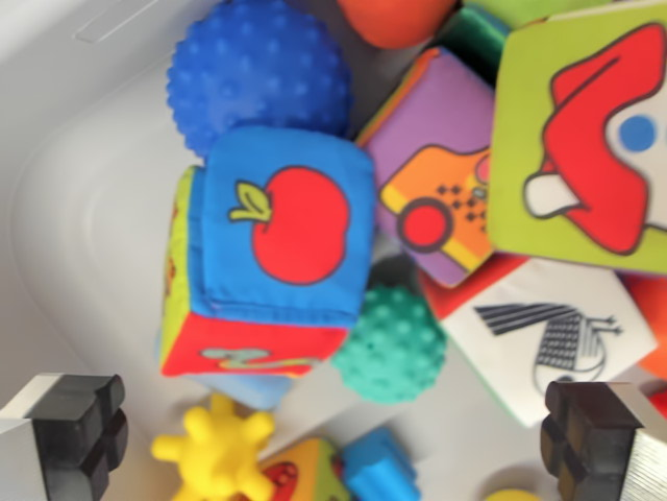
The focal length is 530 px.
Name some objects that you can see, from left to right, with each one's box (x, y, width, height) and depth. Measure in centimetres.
yellow spiky toy: [152, 395, 123, 106], 31.0 cm
blue spiky ball: [167, 0, 185, 159], 22.1 cm
blue apple cloth cube: [189, 126, 186, 202], 21.6 cm
teal spiky ball: [332, 286, 114, 118], 27.9 cm
small blue block: [342, 428, 79, 73], 33.1 cm

